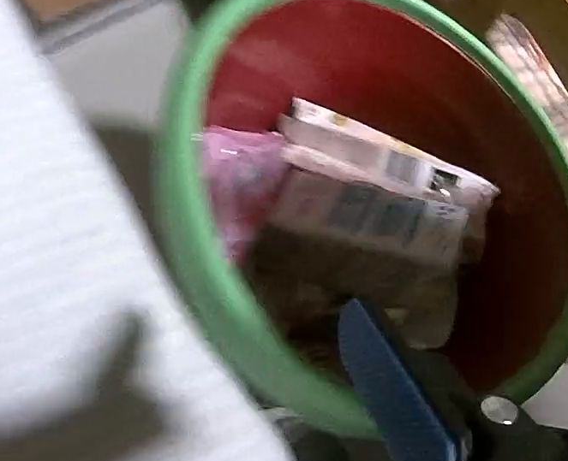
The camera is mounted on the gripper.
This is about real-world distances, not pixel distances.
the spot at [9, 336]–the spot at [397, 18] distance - 27.1 cm
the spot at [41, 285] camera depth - 19.2 cm
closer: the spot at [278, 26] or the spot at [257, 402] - the spot at [257, 402]
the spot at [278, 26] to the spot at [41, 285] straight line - 18.1 cm
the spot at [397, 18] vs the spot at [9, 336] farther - the spot at [397, 18]
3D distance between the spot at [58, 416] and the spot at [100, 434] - 1.7 cm
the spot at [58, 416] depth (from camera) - 17.8 cm
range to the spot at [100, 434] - 18.2 cm
